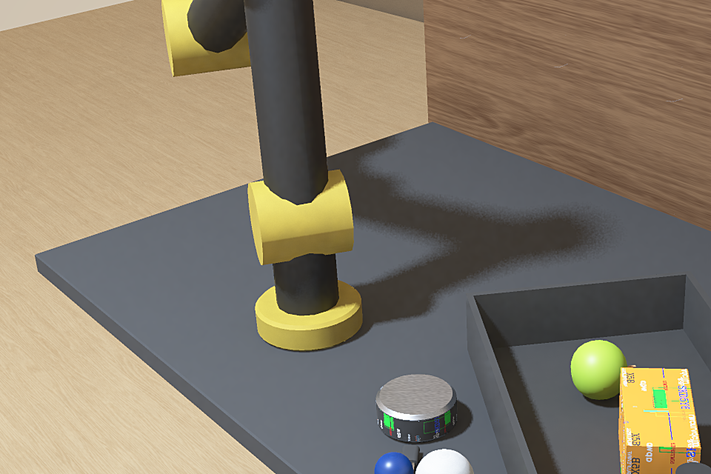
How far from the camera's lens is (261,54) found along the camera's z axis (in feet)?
4.418

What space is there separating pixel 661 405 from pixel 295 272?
1.526ft

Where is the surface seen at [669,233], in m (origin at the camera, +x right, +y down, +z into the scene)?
(0.424, -0.004, 1.681)

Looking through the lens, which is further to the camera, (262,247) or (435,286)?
(435,286)

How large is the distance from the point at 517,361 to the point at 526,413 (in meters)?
0.104

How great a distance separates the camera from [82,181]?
12.420 ft

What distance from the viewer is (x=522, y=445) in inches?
45.11

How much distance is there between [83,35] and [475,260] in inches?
154.07

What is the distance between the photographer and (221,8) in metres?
1.438

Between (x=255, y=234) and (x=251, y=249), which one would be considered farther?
(x=251, y=249)

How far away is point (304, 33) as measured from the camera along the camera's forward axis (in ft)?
4.399

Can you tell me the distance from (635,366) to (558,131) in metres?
0.569

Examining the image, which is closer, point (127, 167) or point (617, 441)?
point (617, 441)

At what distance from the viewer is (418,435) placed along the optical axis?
4.194 ft

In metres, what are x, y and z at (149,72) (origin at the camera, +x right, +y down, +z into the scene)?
(-0.779, -0.624, 4.717)

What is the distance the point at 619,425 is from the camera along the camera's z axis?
1254mm

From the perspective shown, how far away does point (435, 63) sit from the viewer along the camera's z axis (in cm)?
206.1

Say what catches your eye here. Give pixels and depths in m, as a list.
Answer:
- can [416, 408]: 1.282 m
